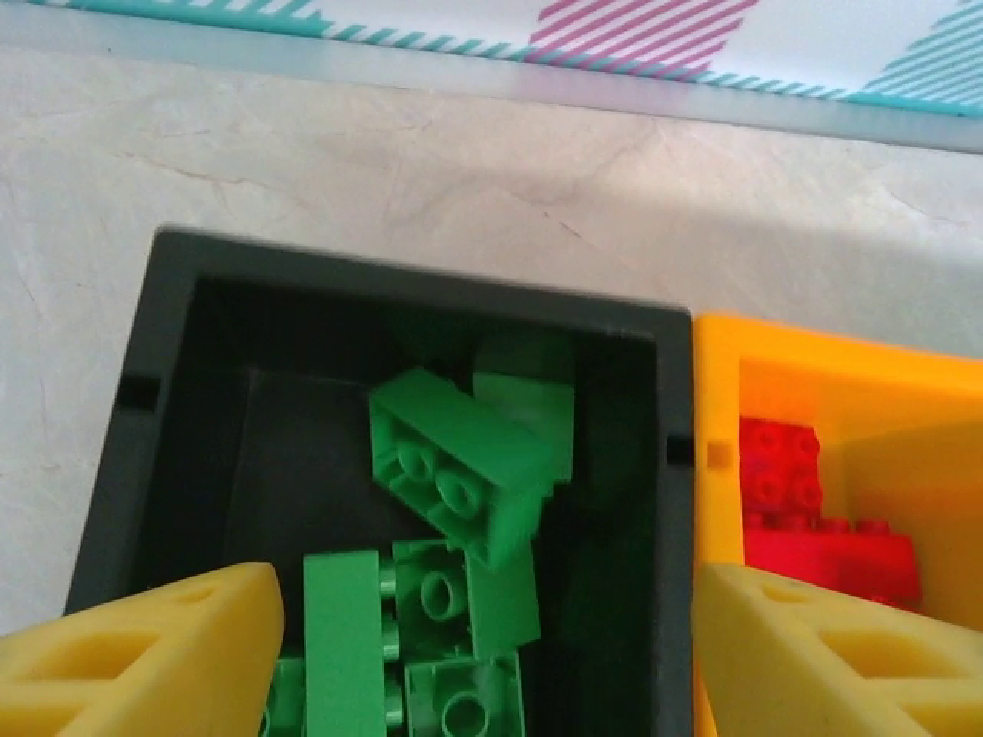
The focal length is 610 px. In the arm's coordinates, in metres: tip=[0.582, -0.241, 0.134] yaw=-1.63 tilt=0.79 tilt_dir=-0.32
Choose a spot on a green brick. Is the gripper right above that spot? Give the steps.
Green brick: at (458, 610)
Going straight down, the gripper lands at: (413, 581)
Error right in the image ≈ 0.011 m
Error up in the image ≈ -0.007 m
Image right, in the arm's axes = (cos(yaw), sin(yaw)) = (cos(-1.63), sin(-1.63)) = (-0.059, -0.998)
Image up, in the arm's axes = (-sin(yaw), cos(yaw)) = (0.998, -0.059)
Move = error right × image right + error up × image up = 0.011 × (-0.059, -0.998) + (-0.007) × (0.998, -0.059) = (-0.008, -0.011) m
Goal = tip + move = (0.582, -0.241) + (-0.008, -0.011) = (0.574, -0.252) m
Distance to move = √((-0.008)² + (-0.011)²) = 0.014 m
Lined up (within 0.02 m)? 0.014 < 0.02, so yes
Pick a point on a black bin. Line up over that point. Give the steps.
Black bin: at (234, 461)
Going straight down, the gripper lands at: (413, 581)
Error right in the image ≈ -0.053 m
Error up in the image ≈ 0.034 m
Image right, in the arm's axes = (cos(yaw), sin(yaw)) = (cos(-1.63), sin(-1.63)) = (-0.059, -0.998)
Image up, in the arm's axes = (-sin(yaw), cos(yaw)) = (0.998, -0.059)
Move = error right × image right + error up × image up = -0.053 × (-0.059, -0.998) + 0.034 × (0.998, -0.059) = (0.037, 0.051) m
Goal = tip + move = (0.582, -0.241) + (0.037, 0.051) = (0.619, -0.190) m
Distance to move = √(0.037² + 0.051²) = 0.063 m
Lined up before the move (within 0.02 m)? 0.063 ≥ 0.02, so no
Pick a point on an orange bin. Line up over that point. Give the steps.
Orange bin: at (896, 413)
Going straight down, the gripper lands at: (413, 581)
Error right in the image ≈ 0.141 m
Error up in the image ≈ 0.047 m
Image right, in the arm's axes = (cos(yaw), sin(yaw)) = (cos(-1.63), sin(-1.63)) = (-0.059, -0.998)
Image up, in the arm's axes = (-sin(yaw), cos(yaw)) = (0.998, -0.059)
Move = error right × image right + error up × image up = 0.141 × (-0.059, -0.998) + 0.047 × (0.998, -0.059) = (0.039, -0.143) m
Goal = tip + move = (0.582, -0.241) + (0.039, -0.143) = (0.621, -0.384) m
Distance to move = √(0.039² + (-0.143)²) = 0.148 m
Lined up before the move (within 0.02 m)? 0.148 ≥ 0.02, so no
